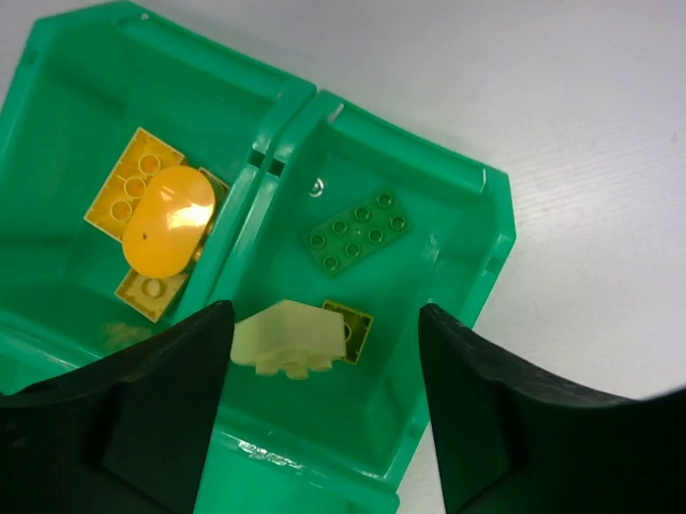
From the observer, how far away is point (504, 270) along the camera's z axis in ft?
0.904

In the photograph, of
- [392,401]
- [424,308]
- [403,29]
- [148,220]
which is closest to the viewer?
[424,308]

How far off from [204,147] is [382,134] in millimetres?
113

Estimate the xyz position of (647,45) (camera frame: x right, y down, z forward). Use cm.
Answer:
(20.0, -14.1, 26.8)

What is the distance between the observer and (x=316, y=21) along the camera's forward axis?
10.44 inches

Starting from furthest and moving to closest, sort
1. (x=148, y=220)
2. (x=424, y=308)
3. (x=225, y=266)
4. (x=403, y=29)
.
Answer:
(x=403, y=29), (x=148, y=220), (x=225, y=266), (x=424, y=308)

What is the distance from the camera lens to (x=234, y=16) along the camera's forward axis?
0.264 m

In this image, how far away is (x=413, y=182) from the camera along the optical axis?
0.252 meters

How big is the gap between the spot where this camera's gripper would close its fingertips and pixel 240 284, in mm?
63

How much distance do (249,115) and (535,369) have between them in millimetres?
220

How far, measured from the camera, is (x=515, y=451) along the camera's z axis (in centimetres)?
6.5

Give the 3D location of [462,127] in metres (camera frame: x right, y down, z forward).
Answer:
(0.080, -0.088, 0.270)

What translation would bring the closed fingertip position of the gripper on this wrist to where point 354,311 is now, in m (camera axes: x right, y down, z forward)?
(0.015, 0.011, 0.099)

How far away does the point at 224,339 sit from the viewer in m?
0.136

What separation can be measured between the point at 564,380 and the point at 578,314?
0.755ft

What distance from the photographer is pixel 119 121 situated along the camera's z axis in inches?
10.01

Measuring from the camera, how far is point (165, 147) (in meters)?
0.241

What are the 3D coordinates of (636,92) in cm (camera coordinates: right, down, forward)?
(19.4, -11.2, 27.0)

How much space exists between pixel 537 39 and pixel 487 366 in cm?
26.3

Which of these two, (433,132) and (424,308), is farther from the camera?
(433,132)

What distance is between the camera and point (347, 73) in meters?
0.267

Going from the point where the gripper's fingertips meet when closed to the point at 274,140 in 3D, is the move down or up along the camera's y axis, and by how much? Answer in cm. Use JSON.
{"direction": "up", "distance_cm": 7.3}

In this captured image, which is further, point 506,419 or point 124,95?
point 124,95

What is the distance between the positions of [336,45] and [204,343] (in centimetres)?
22.3

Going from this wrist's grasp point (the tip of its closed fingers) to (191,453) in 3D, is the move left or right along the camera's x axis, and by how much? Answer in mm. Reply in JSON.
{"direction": "left", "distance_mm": 33}

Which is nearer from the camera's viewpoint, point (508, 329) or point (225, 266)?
point (225, 266)

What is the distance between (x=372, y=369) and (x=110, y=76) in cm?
23.2
